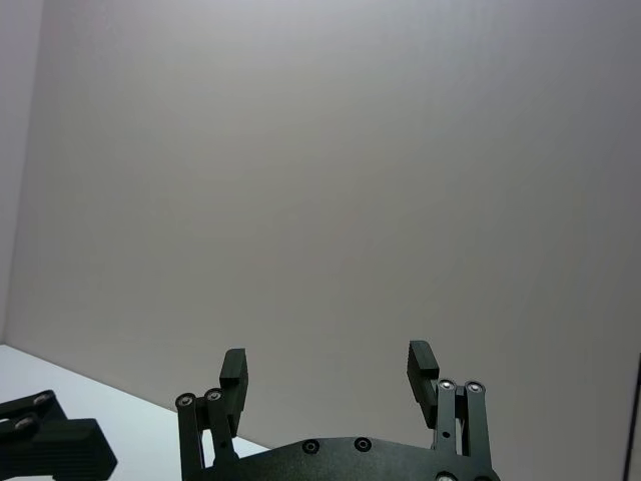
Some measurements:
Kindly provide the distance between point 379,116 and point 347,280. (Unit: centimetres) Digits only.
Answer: 20.0
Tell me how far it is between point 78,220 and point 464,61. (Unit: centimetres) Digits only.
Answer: 61.8
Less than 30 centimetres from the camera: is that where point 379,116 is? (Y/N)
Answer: N
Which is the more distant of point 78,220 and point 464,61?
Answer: point 78,220
